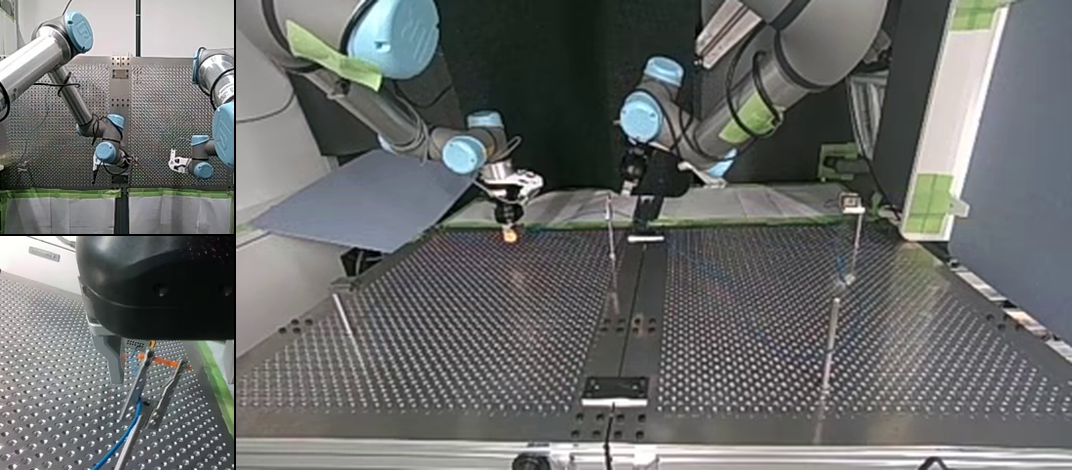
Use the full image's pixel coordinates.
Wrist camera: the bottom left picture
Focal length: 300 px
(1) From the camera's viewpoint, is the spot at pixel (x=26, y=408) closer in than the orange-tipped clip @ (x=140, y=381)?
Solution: No.
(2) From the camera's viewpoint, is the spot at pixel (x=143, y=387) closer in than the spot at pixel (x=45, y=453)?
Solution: Yes.
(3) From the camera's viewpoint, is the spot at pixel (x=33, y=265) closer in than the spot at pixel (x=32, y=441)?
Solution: No.
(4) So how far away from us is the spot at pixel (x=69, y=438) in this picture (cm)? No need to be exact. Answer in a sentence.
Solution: From where the picture was taken, the spot at pixel (x=69, y=438) is about 35 centimeters away.
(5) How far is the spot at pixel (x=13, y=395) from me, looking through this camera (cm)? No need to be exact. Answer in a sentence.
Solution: From the lens, the spot at pixel (x=13, y=395) is about 39 centimeters away.
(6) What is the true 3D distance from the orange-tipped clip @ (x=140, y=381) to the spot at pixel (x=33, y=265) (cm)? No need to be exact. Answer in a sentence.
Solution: The real-world distance between the orange-tipped clip @ (x=140, y=381) and the spot at pixel (x=33, y=265) is approximately 104 centimeters.
